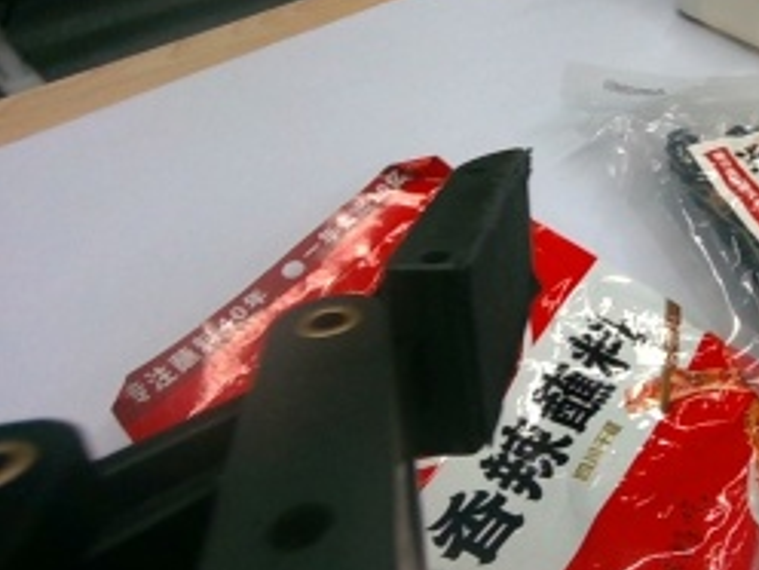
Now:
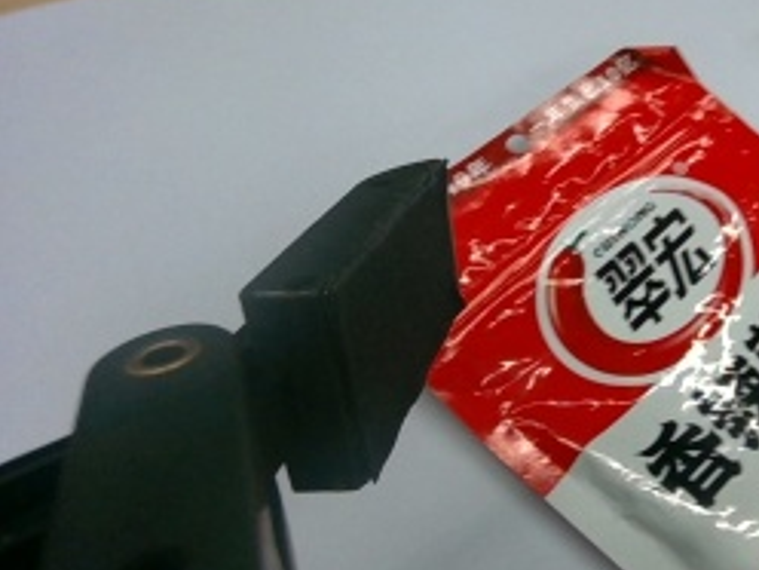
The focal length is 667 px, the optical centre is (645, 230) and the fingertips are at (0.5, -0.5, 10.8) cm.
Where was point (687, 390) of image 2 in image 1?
[476, 460]
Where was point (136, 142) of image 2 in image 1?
out of view
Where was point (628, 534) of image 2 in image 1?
out of view
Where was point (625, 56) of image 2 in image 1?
[393, 172]
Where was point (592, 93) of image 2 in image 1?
[363, 210]
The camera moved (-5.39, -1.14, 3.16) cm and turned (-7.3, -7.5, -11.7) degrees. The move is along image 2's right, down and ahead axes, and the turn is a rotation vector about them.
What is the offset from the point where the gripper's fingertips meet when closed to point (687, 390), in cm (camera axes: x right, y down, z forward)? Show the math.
In image 1: (476, 460)
Lens distortion: small
Corrected for the turn = (476, 460) rotated by (7.3, 7.5, 11.7) degrees = (538, 336)
Disparity in x = 538 - 687 = -149 px
Pixels from centre = 538 - 645 = -107 px
Depth = (focal length * move right - pixels from centre * move ahead) / disparity = (667 * (-5.39) - (-107) * 3.16) / (-149) = (-3595.13 - (-338.12)) / (-149) = -3257.01 / (-149) = 21.9 cm
Right of the camera = (x - centre x) * depth / focal length = (687 - 645) * 21.9 / 667 = 1.4 cm
Down from the camera = (y - centre y) * depth / focal length = (390 - 230) * 21.9 / 667 = 5.3 cm
Offset = (right, down, depth) - fingertips = (1.4, 5.3, 21.9) - (0.5, -0.5, 10.8) = (0.9, 5.8, 11.1) cm
If I closed now, would that point be between the fingertips? no
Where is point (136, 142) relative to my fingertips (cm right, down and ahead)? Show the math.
In image 1: out of view, so can't triangulate
Depth ≈ 24.7 cm
Right of the camera ≈ -19.1 cm
Down from the camera ≈ -3.3 cm
Offset = (right, down, depth) - fingertips = (-19.1, -3.3, 24.7) - (0.5, -0.5, 10.8) = (-19.6, -2.8, 13.9) cm
If I closed now, would that point be between the fingertips? no
